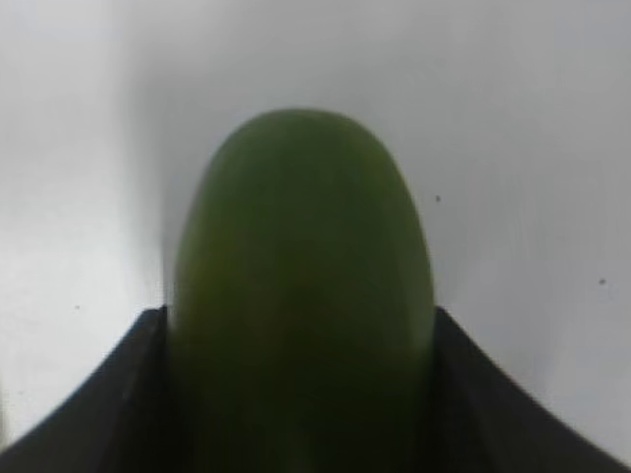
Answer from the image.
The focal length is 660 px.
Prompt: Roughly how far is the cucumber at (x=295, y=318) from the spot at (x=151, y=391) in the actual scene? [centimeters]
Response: 2.2 cm

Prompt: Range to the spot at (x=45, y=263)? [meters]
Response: 0.128 m

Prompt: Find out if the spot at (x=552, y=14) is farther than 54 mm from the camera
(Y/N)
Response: Y

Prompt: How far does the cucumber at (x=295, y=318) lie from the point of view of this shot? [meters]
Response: 0.087 m

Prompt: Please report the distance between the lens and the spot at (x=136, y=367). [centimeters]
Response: 9.4 cm

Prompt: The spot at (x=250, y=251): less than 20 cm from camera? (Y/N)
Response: Y

